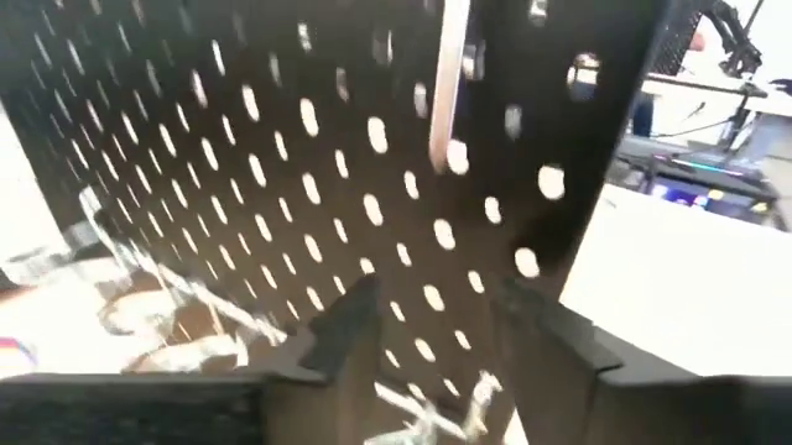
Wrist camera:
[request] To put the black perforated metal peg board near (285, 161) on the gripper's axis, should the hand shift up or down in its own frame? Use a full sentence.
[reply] In the end effector's frame, pointing straight at the black perforated metal peg board near (285, 161) requires the gripper to move up.
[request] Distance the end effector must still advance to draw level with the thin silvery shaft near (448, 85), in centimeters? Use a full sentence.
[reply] Looking down the gripper's axis, the fingertips are behind the thin silvery shaft near (448, 85) by 0.6cm.
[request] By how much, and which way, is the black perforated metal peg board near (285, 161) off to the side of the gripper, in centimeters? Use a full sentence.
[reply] Centering the tool tip on the black perforated metal peg board near (285, 161) calls for a sideways translation of 5.0cm to the left.
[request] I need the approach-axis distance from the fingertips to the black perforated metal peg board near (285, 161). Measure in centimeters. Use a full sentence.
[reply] Along the gripper's pointing direction, the black perforated metal peg board near (285, 161) lies ahead of the fingertips by 3.7cm.
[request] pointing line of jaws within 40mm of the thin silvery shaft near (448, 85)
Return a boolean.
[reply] false
